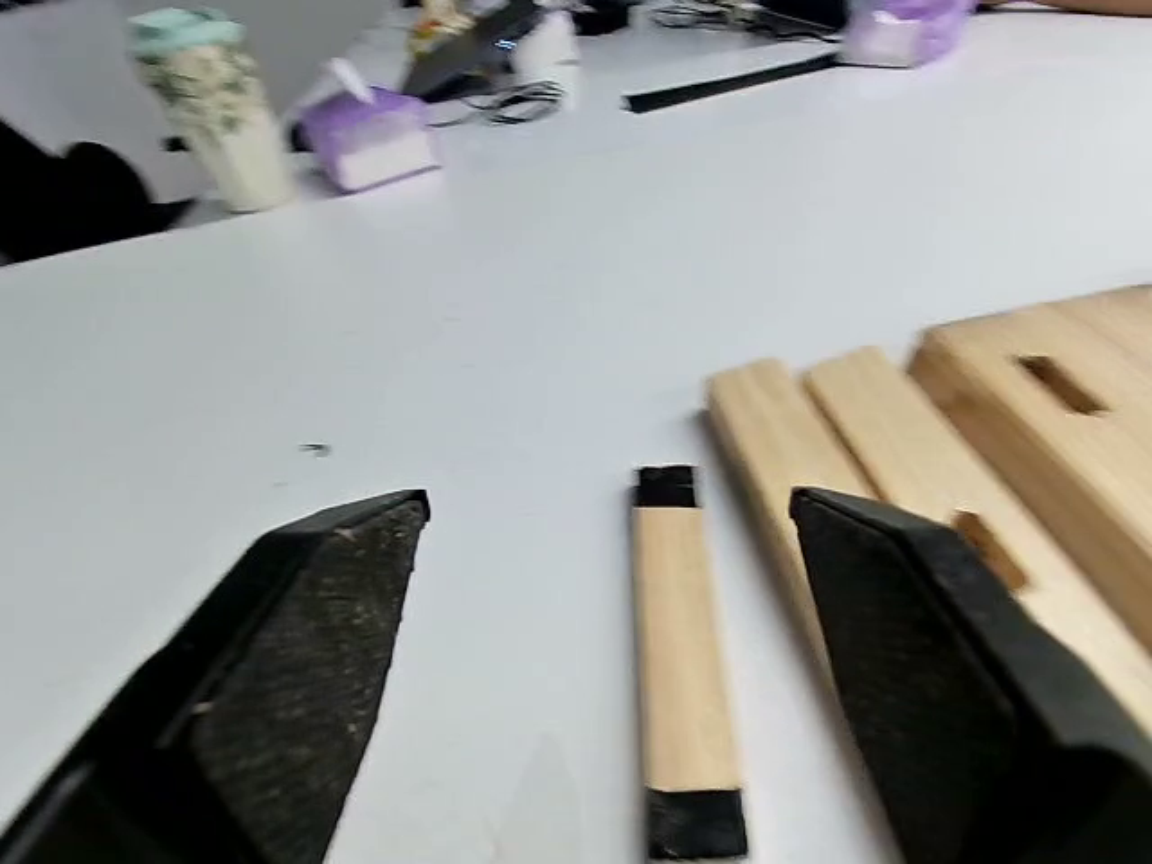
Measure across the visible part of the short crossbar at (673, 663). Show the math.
Real size ~ 2.6 cm
Endpoints: (637, 666), (723, 660)
Apparent size = sqrt((723 - 637)**2 + (666 - 660)**2) = 86 px
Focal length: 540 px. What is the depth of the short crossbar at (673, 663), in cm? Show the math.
Distance = focal length * real size / apparent size = 540 * 2.6 / 86 = 16.3 cm
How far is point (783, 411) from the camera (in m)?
0.213
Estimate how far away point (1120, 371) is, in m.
0.203
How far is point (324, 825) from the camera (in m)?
0.064
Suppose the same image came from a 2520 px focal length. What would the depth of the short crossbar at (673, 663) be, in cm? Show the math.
Distance = focal length * real size / apparent size = 2520 * 2.6 / 86 = 76.2 cm
